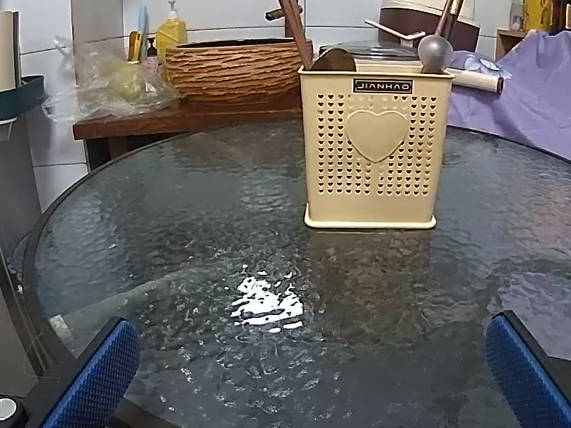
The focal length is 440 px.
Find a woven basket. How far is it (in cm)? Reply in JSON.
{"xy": [237, 68], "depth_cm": 93.8}
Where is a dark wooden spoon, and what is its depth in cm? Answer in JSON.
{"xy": [336, 61], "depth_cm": 41.7}
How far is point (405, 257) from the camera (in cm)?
38.8
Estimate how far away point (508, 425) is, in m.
0.205
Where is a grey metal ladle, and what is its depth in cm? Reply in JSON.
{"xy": [435, 50], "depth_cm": 40.9}
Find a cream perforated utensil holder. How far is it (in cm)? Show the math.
Location: (375, 145)
Opposite edges: (305, 144), (442, 145)
Size in pixels = √((442 − 305)² + (145 − 144)²) = 137 px
Actual size ≈ 13.1 cm
Distance from the camera = focal length × actual size / size in pixels = 440 × 13.1 / 137 = 42.1 cm
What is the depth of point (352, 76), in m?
0.375
